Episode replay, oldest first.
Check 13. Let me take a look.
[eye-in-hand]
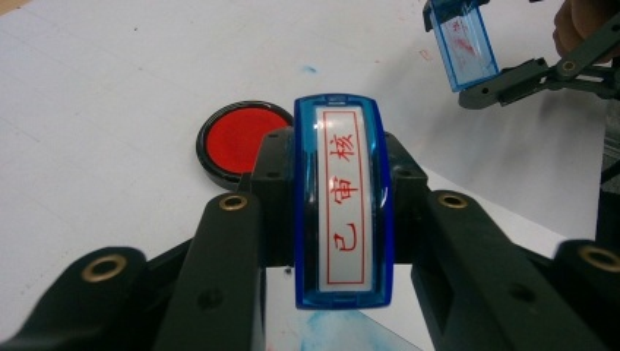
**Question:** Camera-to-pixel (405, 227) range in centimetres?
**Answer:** ~8.7 cm.

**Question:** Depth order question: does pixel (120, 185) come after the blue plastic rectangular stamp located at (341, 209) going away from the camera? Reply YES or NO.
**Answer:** YES.

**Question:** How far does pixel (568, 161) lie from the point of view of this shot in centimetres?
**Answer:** ~22.7 cm.

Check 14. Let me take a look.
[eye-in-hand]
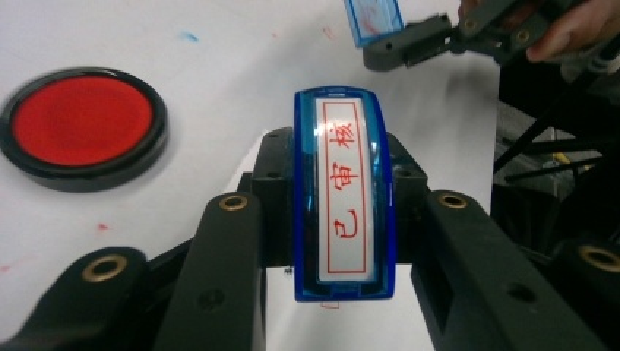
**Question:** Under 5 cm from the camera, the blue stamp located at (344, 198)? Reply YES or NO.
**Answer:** NO.

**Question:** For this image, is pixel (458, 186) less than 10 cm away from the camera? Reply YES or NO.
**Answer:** NO.

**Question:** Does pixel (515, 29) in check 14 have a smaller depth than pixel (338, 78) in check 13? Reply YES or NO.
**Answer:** YES.

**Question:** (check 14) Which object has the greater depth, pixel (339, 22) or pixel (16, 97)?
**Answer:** Pixel (339, 22).

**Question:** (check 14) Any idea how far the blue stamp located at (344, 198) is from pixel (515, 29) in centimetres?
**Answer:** ~12.2 cm.

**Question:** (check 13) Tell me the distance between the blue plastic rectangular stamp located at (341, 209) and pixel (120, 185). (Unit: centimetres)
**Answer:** ~17.3 cm.

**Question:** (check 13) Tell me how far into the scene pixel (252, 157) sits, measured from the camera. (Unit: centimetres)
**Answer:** ~20.0 cm.

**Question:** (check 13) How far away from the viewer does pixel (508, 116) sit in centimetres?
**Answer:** ~24.8 cm.

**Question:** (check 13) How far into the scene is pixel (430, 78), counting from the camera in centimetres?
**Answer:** ~26.7 cm.

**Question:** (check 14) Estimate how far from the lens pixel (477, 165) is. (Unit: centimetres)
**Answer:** ~21.7 cm.

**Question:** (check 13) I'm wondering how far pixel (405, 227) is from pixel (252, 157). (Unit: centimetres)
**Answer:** ~13.2 cm.

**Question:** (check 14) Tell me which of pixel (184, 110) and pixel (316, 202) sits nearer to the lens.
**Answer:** Pixel (316, 202).

